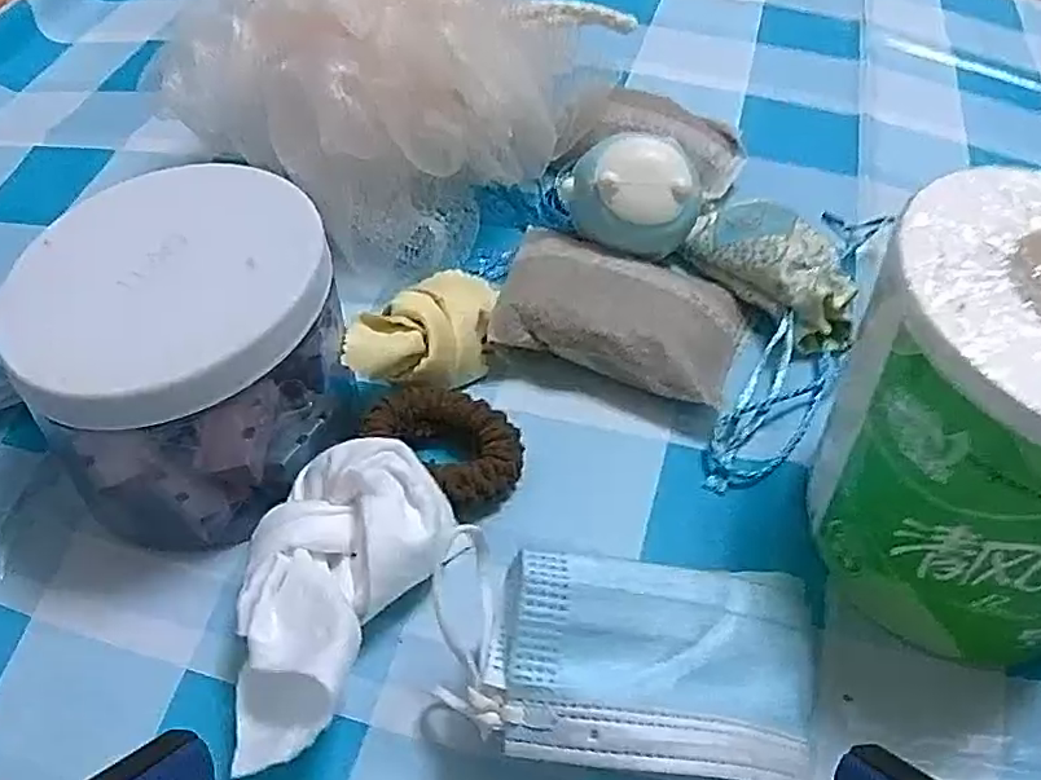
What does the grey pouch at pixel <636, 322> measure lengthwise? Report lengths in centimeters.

8.0 centimetres.

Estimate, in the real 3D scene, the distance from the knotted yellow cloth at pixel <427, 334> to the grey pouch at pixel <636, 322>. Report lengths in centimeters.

6.6 centimetres.

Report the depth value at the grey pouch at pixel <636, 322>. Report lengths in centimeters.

30.0 centimetres.

